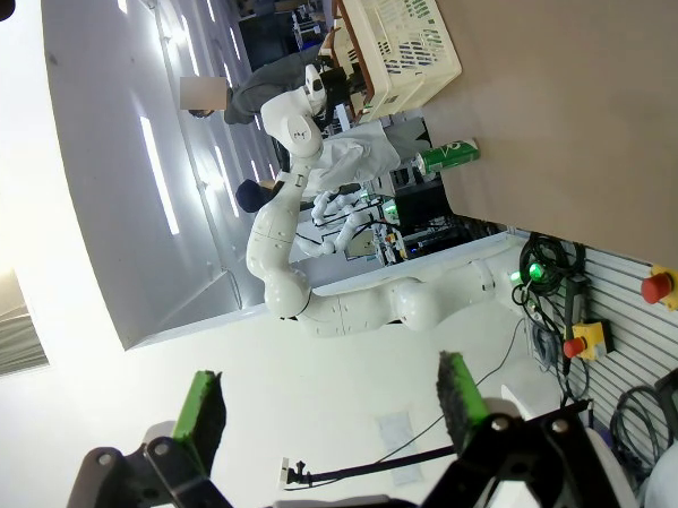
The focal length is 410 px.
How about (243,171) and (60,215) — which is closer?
(60,215)

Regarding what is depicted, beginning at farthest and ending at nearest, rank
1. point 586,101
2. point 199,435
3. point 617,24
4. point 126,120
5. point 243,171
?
point 243,171, point 126,120, point 586,101, point 617,24, point 199,435

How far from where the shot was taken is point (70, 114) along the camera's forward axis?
213.4 cm

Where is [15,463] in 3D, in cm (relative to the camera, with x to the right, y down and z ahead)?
(-248.5, 160.2, 209.7)

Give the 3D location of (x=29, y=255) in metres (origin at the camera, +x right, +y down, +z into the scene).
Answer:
(-1.922, 0.003, 2.022)

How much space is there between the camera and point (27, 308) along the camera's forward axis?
219.7cm

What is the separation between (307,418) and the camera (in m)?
1.99

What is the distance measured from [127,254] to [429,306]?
2330 mm

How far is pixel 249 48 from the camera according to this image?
22.183 ft

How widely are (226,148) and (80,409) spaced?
13.796 ft

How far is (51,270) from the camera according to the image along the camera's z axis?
2.05 metres

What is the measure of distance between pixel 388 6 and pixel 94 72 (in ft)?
9.06

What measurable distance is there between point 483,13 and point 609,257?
50.5 centimetres

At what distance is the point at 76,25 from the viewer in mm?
2220

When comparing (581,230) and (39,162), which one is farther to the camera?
(39,162)

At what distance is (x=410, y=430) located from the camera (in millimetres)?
2006

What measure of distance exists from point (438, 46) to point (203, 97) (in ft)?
5.90

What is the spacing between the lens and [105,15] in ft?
8.78

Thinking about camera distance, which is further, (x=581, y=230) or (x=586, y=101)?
(x=581, y=230)

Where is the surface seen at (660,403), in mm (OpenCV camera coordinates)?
(537, 248, 494)

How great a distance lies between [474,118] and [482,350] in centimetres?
128.3

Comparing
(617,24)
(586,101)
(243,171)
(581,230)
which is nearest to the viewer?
(617,24)

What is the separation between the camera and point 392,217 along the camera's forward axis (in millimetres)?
3258
